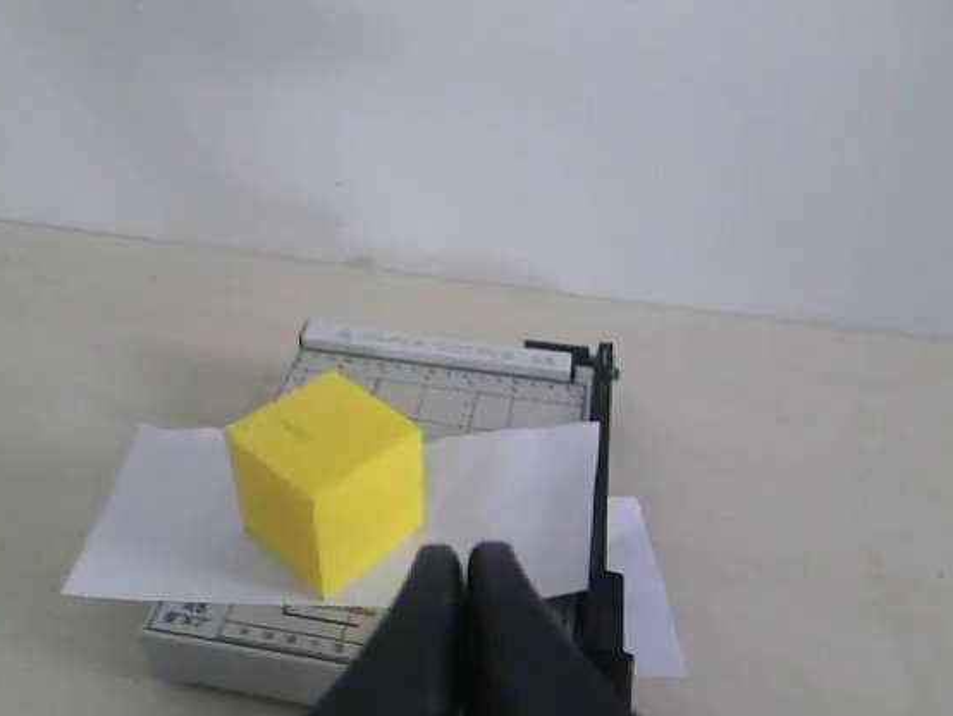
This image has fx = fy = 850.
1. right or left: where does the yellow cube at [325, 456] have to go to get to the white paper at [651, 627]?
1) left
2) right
2
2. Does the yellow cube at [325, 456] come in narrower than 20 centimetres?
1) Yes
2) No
1
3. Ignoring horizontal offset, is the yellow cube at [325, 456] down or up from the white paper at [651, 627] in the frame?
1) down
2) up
2
